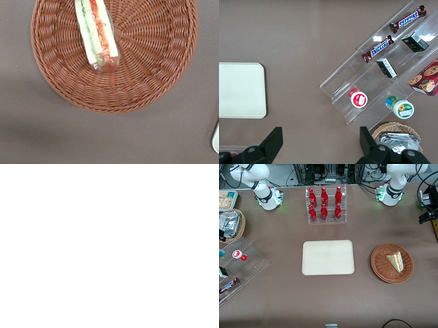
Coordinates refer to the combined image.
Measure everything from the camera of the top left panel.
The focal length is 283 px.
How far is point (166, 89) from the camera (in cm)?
52.4
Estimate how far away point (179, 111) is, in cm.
59.5
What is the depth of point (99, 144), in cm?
62.9
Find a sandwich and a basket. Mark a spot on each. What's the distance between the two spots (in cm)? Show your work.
Sandwich: at (96, 26), depth: about 46.1 cm
Basket: at (161, 49), depth: about 54.0 cm
Difference across the image: about 13.2 cm
Depth difference = 54.0 - 46.1 = 7.9 cm
Total distance = sqrt(difference across the image^2 + depth difference^2) = sqrt(13.2^2 + 7.9^2) = 15.4 cm
